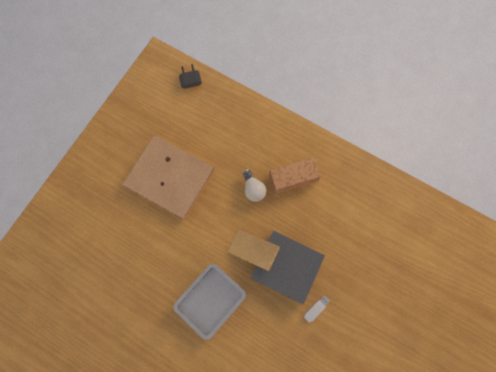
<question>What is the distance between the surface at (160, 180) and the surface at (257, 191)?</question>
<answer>about 7 inches</answer>
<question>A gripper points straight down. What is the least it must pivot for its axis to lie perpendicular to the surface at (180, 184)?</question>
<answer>about 0°</answer>
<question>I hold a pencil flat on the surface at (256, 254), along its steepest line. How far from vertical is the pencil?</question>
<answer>about 61°</answer>
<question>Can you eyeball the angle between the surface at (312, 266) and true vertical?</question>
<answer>about 90°</answer>
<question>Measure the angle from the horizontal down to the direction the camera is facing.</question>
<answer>about 76°</answer>
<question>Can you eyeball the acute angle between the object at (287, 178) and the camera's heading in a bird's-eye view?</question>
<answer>about 75°</answer>
